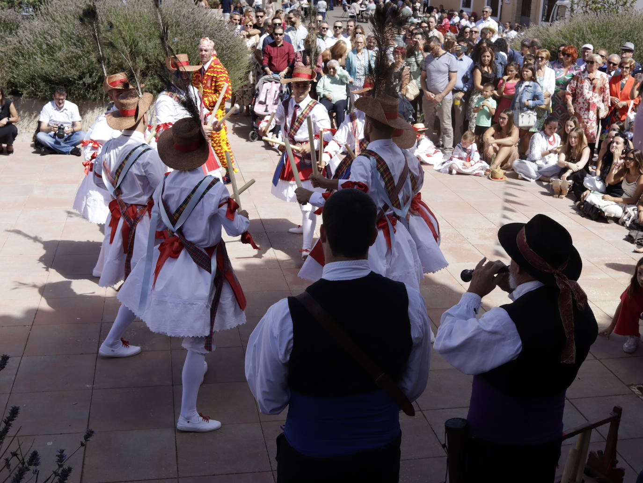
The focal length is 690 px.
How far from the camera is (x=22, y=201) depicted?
315 inches

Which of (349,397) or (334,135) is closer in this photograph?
(349,397)

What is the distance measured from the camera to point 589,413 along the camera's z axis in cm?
430

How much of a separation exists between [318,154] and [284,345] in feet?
13.4

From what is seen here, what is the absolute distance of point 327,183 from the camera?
4.32m

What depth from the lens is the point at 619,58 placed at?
35.9 ft

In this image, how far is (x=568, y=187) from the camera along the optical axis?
29.6 ft

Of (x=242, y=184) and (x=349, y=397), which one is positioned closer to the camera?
(x=349, y=397)

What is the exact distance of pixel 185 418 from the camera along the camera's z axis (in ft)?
12.9

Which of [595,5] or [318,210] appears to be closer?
[318,210]

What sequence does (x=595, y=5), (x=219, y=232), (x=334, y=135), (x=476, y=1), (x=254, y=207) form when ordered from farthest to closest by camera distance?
(x=476, y=1) → (x=595, y=5) → (x=254, y=207) → (x=334, y=135) → (x=219, y=232)

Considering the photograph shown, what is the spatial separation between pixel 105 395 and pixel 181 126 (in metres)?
1.77

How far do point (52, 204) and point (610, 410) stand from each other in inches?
247

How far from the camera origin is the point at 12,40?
447 inches

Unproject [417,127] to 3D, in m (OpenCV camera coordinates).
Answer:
(1.45, -1.72, 10.39)

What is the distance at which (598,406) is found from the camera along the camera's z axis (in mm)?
4391

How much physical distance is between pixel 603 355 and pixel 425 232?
1624 mm

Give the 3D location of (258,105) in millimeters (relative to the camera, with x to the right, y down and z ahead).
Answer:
(-1007, -2160, 10930)

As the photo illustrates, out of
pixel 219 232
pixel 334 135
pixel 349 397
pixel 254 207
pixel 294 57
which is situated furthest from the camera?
pixel 294 57

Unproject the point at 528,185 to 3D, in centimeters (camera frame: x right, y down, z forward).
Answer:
(290, -79, 963)

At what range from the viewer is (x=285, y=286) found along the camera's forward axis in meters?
6.01

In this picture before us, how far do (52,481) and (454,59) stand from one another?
362 inches

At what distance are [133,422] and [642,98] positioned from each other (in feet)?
12.4
